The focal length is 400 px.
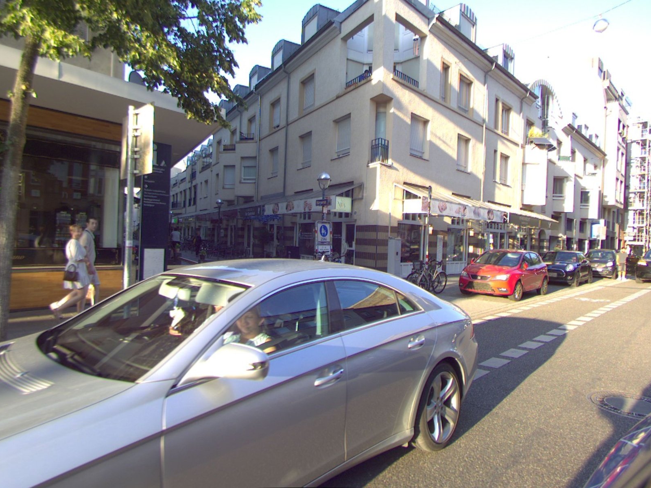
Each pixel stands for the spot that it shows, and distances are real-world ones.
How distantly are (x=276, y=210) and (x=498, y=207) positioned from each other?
34.4 feet

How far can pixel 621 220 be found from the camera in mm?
47375

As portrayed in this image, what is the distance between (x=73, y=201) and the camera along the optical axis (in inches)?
623

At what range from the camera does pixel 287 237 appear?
70.7ft

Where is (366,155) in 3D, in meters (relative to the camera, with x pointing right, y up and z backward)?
(1.57, 3.27, -15.53)

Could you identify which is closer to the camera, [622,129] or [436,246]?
[436,246]

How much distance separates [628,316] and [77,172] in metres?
12.2

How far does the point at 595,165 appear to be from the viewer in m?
37.9

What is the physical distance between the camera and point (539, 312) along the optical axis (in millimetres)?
9572

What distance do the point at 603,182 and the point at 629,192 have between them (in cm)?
1394

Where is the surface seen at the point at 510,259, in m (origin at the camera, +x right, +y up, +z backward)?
(5.60, -0.44, -12.51)

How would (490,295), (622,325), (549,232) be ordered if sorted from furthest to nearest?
(549,232) > (490,295) > (622,325)

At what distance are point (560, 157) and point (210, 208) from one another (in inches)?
1083

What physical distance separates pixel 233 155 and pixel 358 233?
55.6 ft

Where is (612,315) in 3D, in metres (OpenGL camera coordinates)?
(6.35, -1.53, -9.26)

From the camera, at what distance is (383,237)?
15.1 m

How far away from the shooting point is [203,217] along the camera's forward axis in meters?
32.6

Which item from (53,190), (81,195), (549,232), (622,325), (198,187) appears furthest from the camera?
(198,187)

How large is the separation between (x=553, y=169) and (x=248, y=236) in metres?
22.0

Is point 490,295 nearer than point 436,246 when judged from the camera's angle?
Yes

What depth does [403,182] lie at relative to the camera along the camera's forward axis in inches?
621

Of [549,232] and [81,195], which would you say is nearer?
[81,195]

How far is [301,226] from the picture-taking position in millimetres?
22077
